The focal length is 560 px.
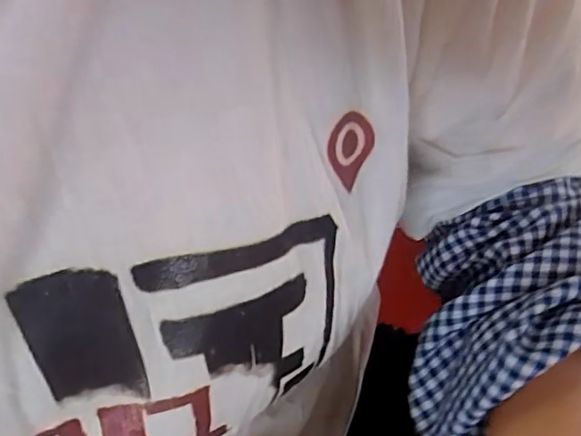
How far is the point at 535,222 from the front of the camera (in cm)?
27.9

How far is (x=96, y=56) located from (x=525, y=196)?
22.7 cm

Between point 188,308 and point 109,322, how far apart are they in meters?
0.02

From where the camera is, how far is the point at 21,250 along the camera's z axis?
6.64 inches

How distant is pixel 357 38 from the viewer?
7.32 inches

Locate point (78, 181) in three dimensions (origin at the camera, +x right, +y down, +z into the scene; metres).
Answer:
(-0.058, -0.010, 0.171)

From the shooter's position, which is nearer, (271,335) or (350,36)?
(350,36)

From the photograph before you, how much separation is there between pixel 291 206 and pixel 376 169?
0.136ft

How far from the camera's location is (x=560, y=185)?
0.29m

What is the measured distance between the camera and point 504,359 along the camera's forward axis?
22.9cm

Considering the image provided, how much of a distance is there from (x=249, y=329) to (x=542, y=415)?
137 millimetres

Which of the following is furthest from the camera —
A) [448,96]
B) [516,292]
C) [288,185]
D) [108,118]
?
[516,292]

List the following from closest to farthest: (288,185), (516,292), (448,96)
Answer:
(288,185) < (448,96) < (516,292)

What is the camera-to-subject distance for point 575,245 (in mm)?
255

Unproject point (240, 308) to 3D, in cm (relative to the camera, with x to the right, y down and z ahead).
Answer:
(-1.6, 3.0, 19.2)

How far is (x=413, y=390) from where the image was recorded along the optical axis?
0.938 feet

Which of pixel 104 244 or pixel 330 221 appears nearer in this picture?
pixel 104 244

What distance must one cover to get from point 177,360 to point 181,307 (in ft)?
0.06

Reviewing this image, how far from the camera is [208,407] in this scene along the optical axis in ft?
0.66

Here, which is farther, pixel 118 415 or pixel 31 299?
pixel 118 415

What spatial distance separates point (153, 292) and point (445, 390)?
16.8cm

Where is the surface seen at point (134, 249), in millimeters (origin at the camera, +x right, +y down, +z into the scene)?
(-46, 10, 180)

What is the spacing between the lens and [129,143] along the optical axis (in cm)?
17.2
